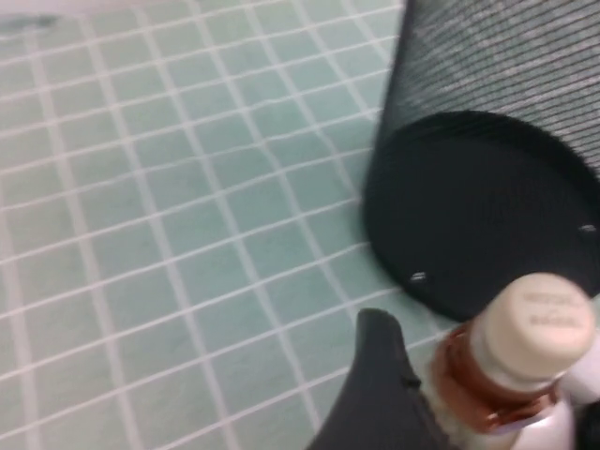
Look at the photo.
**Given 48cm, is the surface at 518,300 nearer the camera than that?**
Yes.

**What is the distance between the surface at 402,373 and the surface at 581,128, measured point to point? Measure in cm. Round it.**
48

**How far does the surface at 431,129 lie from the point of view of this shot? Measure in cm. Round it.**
45

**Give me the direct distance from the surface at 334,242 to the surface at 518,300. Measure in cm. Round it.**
21

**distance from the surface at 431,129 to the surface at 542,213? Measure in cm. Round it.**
10

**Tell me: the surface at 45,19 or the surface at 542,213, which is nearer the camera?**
surface at 542,213

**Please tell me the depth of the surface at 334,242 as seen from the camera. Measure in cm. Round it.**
40

